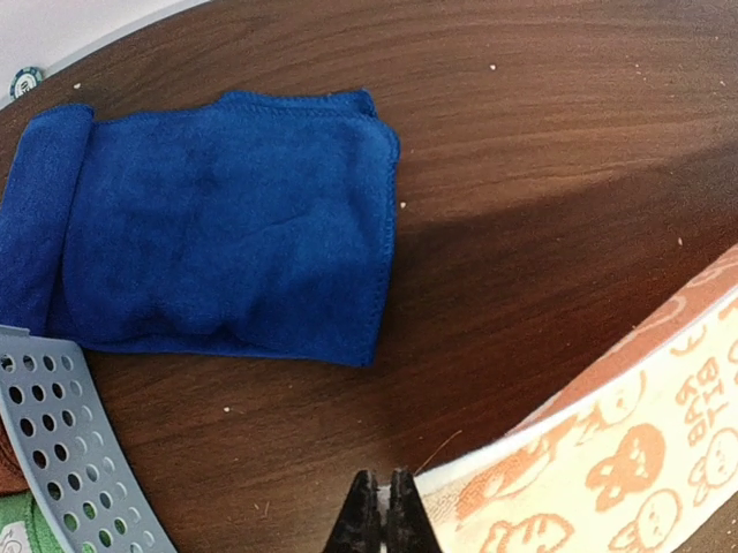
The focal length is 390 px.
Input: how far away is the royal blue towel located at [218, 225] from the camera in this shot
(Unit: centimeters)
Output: 18.6 cm
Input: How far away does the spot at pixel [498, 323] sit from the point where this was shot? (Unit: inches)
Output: 7.9 in
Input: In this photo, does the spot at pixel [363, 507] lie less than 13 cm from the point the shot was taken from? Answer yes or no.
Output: yes
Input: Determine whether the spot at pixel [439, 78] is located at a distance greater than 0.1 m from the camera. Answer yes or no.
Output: yes
